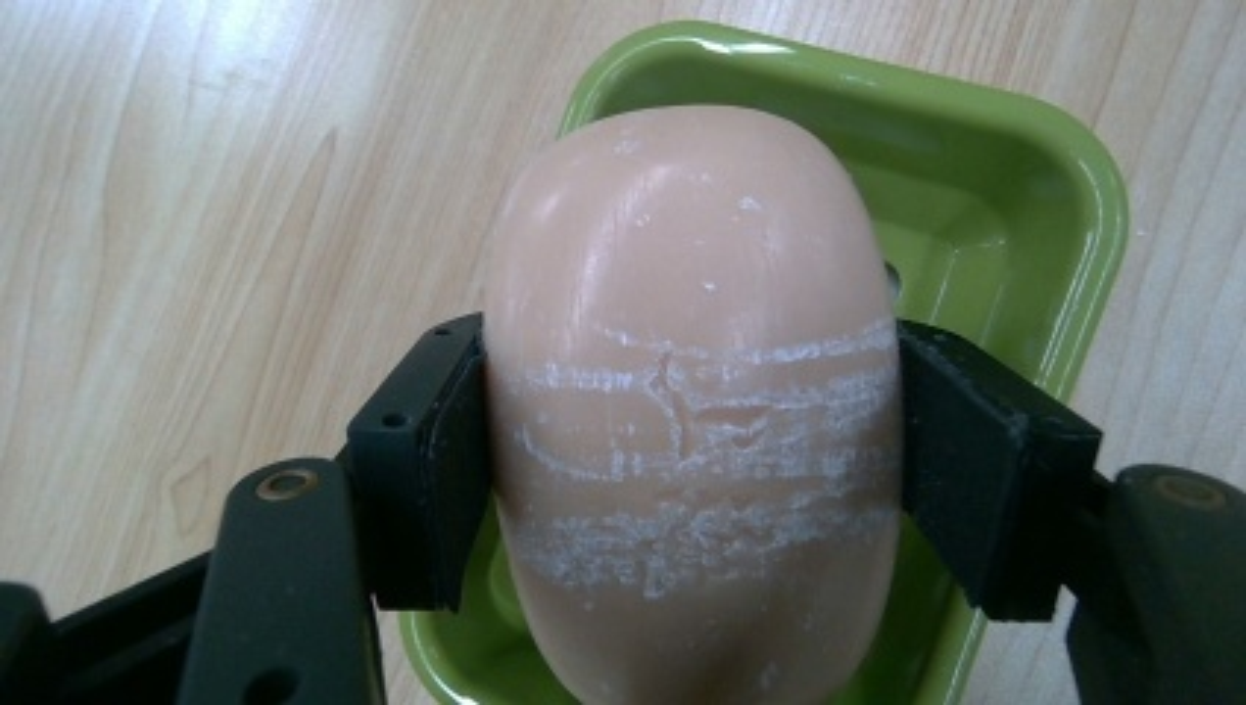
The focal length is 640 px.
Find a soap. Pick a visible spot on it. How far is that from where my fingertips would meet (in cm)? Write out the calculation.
Where the fingertips would meet: at (677, 395), depth ~ 11.4 cm
Soap: at (692, 398), depth ~ 6.7 cm
Ahead = object depth - fingertip depth = 6.7 - 11.4 = -4.7 cm
Right of the fingertips ~ -0.2 cm
Down from the fingertips ~ -0.3 cm
Distance = sqrt(ahead**2 + right**2 + down**2) = sqrt((-4.7)**2 + (-0.2)**2 + (-0.3)**2) = 4.7 cm
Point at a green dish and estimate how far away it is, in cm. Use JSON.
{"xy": [1079, 189], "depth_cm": 9.5}
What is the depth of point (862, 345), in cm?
7.1
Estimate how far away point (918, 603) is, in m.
0.101
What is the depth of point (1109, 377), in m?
0.122
